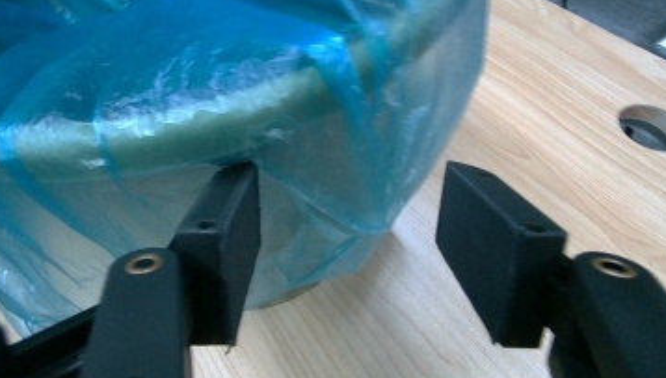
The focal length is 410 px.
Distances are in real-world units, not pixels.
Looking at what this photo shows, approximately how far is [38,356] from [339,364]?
20.2 cm

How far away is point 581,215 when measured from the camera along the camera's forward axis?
0.29 meters

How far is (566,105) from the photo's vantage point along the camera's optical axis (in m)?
0.35

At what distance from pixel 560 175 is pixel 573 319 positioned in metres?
0.28

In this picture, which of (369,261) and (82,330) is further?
(369,261)

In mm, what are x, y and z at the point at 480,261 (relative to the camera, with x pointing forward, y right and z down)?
(86, 31, 15)

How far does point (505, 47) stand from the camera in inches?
15.38

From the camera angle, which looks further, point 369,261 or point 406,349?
point 369,261

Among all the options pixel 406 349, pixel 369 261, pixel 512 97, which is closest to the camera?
pixel 406 349

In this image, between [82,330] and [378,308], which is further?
[378,308]

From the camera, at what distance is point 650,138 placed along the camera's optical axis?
0.33m

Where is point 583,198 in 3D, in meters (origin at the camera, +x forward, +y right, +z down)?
(0.301, 0.180, 0.006)

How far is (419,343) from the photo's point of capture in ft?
0.81

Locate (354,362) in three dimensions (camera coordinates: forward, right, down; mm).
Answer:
(241, 12, 101)

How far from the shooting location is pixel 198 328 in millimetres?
74

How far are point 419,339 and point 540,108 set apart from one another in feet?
0.73

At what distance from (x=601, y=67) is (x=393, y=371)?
12.93 inches

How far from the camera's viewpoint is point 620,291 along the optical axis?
64 mm

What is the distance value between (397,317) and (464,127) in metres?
0.17

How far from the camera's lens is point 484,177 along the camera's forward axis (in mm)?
96

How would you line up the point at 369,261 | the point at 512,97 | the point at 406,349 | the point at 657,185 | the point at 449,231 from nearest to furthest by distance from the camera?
the point at 449,231, the point at 406,349, the point at 369,261, the point at 657,185, the point at 512,97

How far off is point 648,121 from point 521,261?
0.35 metres

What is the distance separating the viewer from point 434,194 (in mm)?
301
